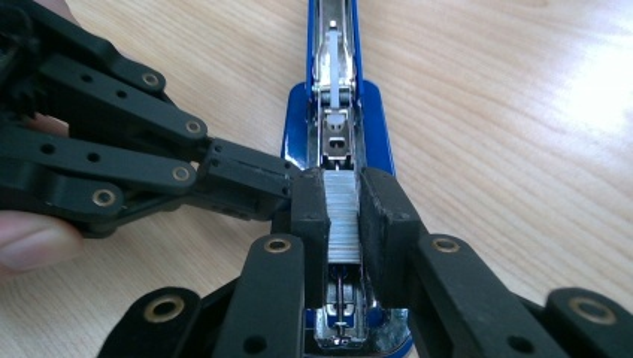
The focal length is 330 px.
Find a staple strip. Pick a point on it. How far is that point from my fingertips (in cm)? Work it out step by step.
Where the fingertips would meet: at (341, 197), depth ≈ 11.2 cm
Staple strip: at (342, 220), depth ≈ 9.8 cm
Ahead = object depth - fingertip depth = 9.8 - 11.2 = -1.4 cm
Right of the fingertips ≈ -0.1 cm
Down from the fingertips ≈ 0.6 cm
Straight-line distance = √(ahead² + right² + down²) = √((-1.4)² + (-0.1)² + 0.6²) = 1.5 cm
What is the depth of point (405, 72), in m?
0.188
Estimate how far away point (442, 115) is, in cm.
17.3
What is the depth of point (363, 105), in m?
0.162
